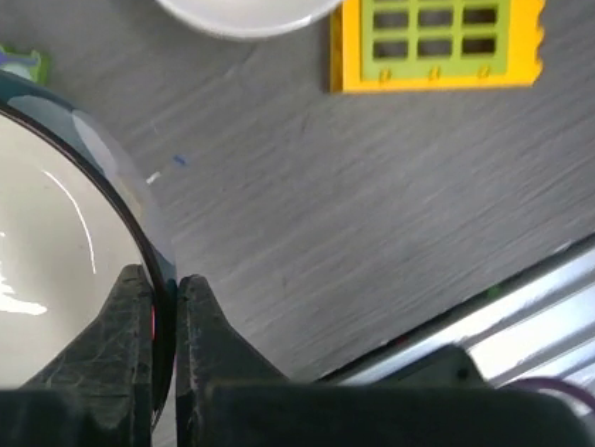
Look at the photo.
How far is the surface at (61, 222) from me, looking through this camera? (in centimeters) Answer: The z-distance from the camera to the surface at (61, 222) is 14.9 centimeters.
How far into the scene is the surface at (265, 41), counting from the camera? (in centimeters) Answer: The distance from the camera to the surface at (265, 41) is 34.0 centimeters.
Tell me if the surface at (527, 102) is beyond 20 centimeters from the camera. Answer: Yes
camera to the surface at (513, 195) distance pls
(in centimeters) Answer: The surface at (513, 195) appears at a camera distance of 37.5 centimeters.
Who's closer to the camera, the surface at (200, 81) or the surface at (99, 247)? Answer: Measured from the camera, the closer of the surface at (200, 81) and the surface at (99, 247) is the surface at (99, 247).
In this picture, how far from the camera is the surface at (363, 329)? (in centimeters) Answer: The range from the camera to the surface at (363, 329) is 37.8 centimeters.
